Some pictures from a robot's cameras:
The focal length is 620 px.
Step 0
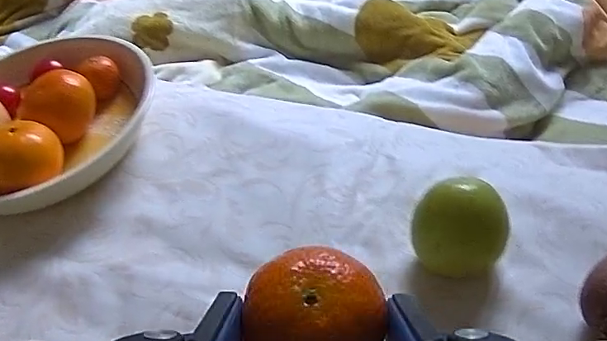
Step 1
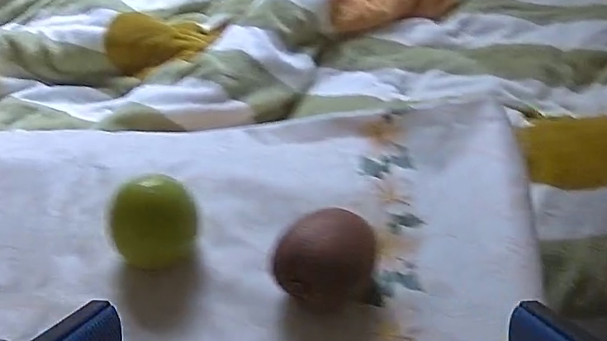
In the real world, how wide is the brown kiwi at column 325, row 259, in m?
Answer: To grasp the brown kiwi at column 325, row 259, the gripper must open about 0.054 m.
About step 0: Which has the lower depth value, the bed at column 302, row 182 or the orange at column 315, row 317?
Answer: In the comparison between the bed at column 302, row 182 and the orange at column 315, row 317, the closer to the camera is the orange.
